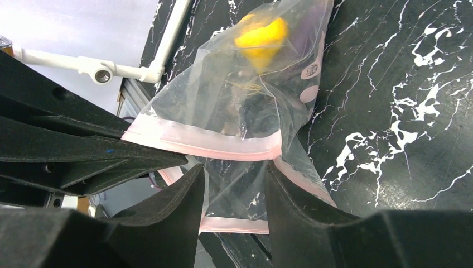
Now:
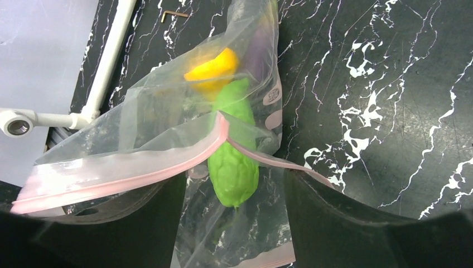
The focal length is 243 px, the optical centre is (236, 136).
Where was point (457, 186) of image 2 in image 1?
out of view
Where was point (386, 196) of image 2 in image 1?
[421, 192]
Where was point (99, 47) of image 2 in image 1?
[169, 5]
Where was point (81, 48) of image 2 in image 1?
[153, 5]
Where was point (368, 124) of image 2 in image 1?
[421, 118]
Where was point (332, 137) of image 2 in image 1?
[378, 125]
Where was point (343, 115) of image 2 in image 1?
[396, 105]
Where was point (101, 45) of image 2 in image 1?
[170, 4]
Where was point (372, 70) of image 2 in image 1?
[442, 61]
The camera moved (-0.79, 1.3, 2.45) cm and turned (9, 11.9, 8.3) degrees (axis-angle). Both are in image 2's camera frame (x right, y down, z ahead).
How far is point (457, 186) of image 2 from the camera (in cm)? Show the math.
Match in image 1: out of view, so can't triangulate
Depth by eye ~ 22.8 cm
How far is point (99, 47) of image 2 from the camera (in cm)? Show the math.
Match in image 1: (169, 5)
Lens distortion: small
With the camera's turn undone = (169, 5) rotated by (-9, -11.9, -8.3) degrees = (101, 56)
Parallax in y = 56 - 47 = 9 px, too small to triangulate
Depth by eye ~ 53.3 cm
